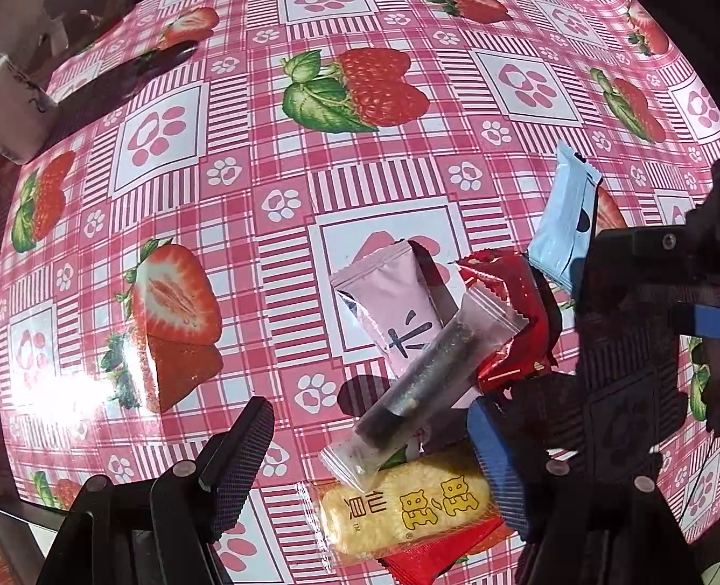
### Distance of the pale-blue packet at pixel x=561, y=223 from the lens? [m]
about 0.162 meters

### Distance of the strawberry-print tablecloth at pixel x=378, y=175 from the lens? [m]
about 0.169 meters

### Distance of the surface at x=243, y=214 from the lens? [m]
about 0.163 meters

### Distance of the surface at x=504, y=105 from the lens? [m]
about 0.183 meters

